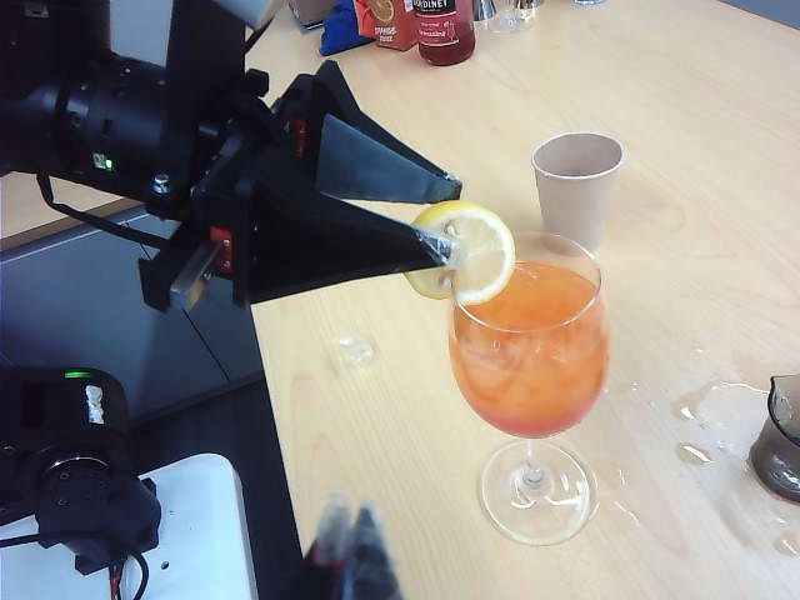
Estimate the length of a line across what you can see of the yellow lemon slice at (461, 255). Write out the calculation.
Physical size ≈ 4.0 cm
Edge pixels: (456, 291), (471, 202)
Size in pixels = √((471 − 456)² + (291 − 202)²) = 90 px
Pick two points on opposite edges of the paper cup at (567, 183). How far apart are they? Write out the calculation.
Physical size ≈ 6.6 cm
Edge pixels: (537, 176), (611, 195)
Size in pixels = √((611 − 537)² + (195 − 176)²) = 76 px
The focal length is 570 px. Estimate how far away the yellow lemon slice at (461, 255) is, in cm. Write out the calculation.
Depth = focal length × physical size ÷ size in pixels = 570 × 4.0 ÷ 90 = 25.3 cm
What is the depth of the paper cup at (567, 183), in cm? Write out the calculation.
Depth = focal length × physical size ÷ size in pixels = 570 × 6.6 ÷ 76 = 49.5 cm
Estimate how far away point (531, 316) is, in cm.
24.5
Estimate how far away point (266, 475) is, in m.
1.242
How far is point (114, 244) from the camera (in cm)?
105.5
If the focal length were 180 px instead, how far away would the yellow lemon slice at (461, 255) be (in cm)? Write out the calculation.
Depth = focal length × physical size ÷ size in pixels = 180 × 4.0 ÷ 90 = 8.0 cm
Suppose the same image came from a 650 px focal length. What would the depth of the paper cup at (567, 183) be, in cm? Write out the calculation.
Depth = focal length × physical size ÷ size in pixels = 650 × 6.6 ÷ 76 = 56.4 cm
